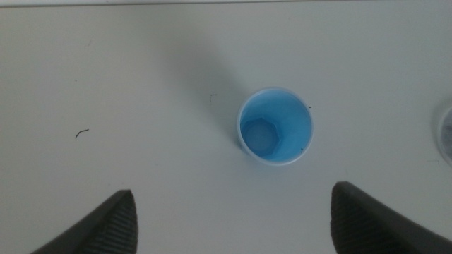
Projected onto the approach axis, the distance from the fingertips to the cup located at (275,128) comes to 9 in.
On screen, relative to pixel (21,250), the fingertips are higher.
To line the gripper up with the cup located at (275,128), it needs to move 2 in to the right.
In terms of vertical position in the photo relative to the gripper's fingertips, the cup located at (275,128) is further up.
